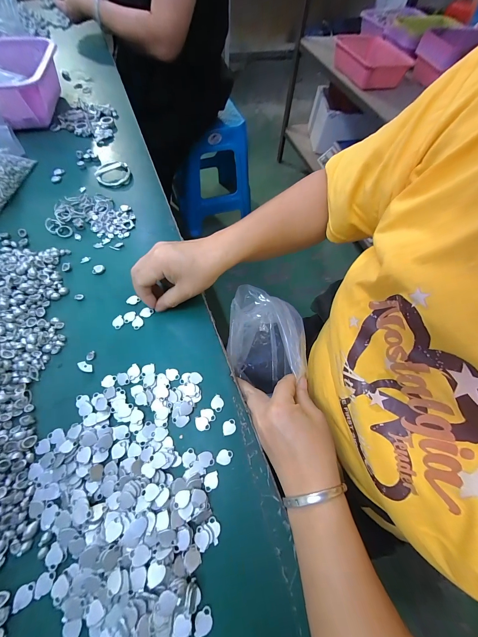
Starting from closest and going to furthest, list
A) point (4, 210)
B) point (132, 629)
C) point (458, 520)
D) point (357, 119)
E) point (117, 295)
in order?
1. point (458, 520)
2. point (132, 629)
3. point (117, 295)
4. point (4, 210)
5. point (357, 119)

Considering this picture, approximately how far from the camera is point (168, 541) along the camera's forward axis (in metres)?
0.21

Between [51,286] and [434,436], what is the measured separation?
0.43 m

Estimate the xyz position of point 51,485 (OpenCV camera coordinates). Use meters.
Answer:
(-0.175, 0.156, 0.230)

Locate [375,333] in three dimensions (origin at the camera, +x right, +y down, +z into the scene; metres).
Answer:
(0.120, 0.013, 0.216)

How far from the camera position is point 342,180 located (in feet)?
0.88

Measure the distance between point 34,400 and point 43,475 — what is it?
0.08 meters

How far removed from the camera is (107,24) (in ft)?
2.13

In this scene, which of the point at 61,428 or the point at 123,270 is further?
the point at 123,270

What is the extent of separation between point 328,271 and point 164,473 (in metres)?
1.18

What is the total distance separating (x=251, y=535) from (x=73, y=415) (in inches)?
8.32

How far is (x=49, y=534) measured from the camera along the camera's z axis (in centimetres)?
21.4

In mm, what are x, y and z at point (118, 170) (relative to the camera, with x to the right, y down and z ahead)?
(-218, -266, 443)

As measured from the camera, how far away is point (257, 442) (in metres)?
0.26

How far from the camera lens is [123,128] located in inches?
20.34

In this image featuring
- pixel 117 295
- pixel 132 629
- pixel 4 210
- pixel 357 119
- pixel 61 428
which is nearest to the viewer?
pixel 132 629

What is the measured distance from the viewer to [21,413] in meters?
0.26

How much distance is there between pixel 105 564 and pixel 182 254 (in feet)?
0.92

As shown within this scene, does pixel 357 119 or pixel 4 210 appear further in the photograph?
pixel 357 119

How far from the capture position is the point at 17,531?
214 mm

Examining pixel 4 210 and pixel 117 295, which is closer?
pixel 117 295

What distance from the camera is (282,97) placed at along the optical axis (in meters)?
1.71

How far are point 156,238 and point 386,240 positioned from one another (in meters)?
0.31
